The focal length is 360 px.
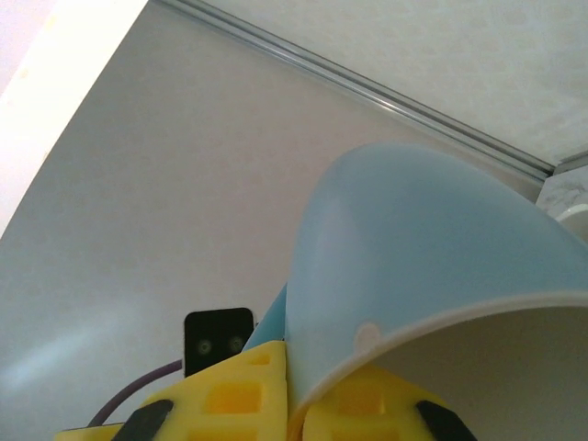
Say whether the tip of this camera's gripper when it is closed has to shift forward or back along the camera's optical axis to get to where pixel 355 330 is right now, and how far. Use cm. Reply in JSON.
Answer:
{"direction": "back", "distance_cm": 2.9}

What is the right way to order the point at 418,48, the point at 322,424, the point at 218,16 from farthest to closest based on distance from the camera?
the point at 218,16 → the point at 418,48 → the point at 322,424

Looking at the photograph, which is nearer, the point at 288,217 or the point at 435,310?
the point at 435,310

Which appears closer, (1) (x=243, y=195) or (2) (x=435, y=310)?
(2) (x=435, y=310)

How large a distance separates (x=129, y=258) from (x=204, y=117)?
330 mm

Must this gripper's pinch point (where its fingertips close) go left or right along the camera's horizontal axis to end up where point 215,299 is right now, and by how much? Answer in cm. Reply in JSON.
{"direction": "left", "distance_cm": 15.7}

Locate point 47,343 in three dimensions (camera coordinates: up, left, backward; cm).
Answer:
(-23.9, 49.1, -71.4)

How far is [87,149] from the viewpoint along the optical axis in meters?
0.75

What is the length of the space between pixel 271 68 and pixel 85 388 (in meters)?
0.76

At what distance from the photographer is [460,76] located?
615mm

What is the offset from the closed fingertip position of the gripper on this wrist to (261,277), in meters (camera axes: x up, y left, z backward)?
(-0.071, 0.066, -0.634)

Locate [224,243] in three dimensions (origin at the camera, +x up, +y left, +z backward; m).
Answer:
(-0.039, 0.140, -0.733)

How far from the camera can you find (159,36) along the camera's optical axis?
779mm

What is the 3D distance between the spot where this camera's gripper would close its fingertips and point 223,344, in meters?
0.13

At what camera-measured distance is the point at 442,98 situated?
2.297 feet

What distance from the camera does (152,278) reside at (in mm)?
724

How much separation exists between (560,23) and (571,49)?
0.05 metres

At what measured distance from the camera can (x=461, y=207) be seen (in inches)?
3.07

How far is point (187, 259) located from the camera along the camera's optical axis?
728 millimetres

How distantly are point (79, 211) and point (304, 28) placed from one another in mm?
580

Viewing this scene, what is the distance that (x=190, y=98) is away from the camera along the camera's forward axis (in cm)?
76.4

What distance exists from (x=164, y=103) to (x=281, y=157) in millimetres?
273

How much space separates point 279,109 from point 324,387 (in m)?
0.75

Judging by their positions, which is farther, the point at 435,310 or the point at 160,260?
the point at 160,260

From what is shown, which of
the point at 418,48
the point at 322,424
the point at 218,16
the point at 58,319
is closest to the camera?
the point at 322,424

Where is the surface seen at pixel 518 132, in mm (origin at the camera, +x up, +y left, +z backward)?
(175, -433, -689)

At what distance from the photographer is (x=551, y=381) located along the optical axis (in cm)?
10.8
